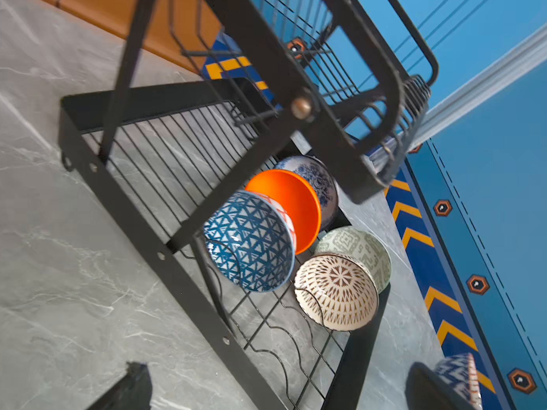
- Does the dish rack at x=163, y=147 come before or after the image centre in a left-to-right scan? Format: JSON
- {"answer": "before"}
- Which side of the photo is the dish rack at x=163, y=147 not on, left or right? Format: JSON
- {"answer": "right"}
